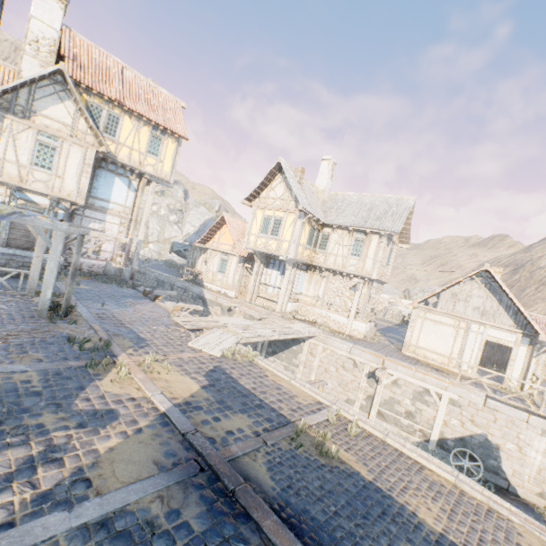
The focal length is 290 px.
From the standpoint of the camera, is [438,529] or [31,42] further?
[31,42]

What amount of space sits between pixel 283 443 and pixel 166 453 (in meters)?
2.25

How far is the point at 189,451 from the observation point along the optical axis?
481 cm

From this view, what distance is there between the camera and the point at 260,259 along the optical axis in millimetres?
21147

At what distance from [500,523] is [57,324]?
1154 centimetres

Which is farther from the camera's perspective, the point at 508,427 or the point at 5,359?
the point at 508,427

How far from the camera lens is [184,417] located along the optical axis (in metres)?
5.62

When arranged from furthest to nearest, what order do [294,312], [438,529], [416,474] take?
1. [294,312]
2. [416,474]
3. [438,529]

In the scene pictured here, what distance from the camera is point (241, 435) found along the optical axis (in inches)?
218

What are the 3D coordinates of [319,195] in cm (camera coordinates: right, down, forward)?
(361, -600, 2226)

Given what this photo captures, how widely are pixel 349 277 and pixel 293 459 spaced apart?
1569 cm

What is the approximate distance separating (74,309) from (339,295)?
50.1 ft

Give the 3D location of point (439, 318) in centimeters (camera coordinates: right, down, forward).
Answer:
(969, 264, 1656)

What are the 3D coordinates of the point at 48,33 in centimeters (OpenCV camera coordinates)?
(-1156, -1236, 1510)

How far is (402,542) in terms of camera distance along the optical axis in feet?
13.3

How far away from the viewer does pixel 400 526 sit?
171 inches

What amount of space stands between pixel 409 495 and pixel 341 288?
15.4 metres

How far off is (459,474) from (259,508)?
15.2 feet

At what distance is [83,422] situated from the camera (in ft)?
16.0

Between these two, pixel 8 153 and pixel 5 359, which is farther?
pixel 8 153

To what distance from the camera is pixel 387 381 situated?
47.1ft

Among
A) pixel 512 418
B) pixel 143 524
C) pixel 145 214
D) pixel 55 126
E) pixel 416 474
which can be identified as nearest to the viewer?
pixel 143 524

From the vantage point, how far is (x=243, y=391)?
7.44 metres
